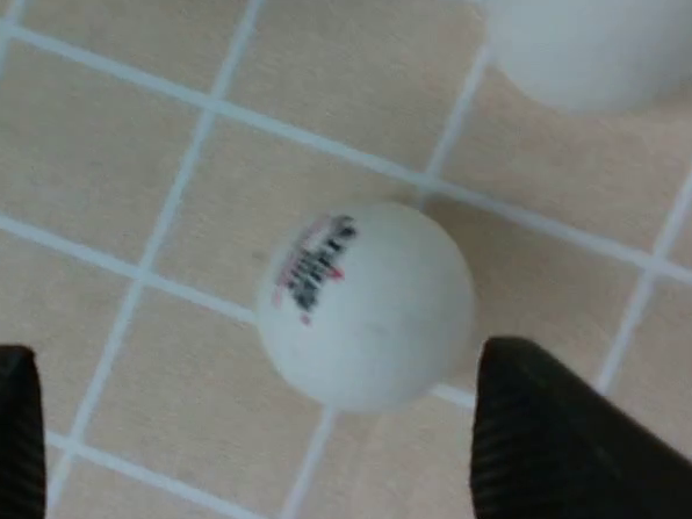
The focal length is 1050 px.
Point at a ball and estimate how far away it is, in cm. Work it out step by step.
Pixel: (363, 287)
Endpoints: (262, 342), (468, 274)
Apparent size = sqrt((468 - 262)**2 + (342 - 274)**2) = 217 px
Actual size ~ 3.9 cm
Depth = focal length * actual size / apparent size = 1050 * 3.9 / 217 = 18.9 cm
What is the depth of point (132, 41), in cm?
22.3
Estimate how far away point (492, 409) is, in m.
0.107
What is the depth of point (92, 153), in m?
0.224
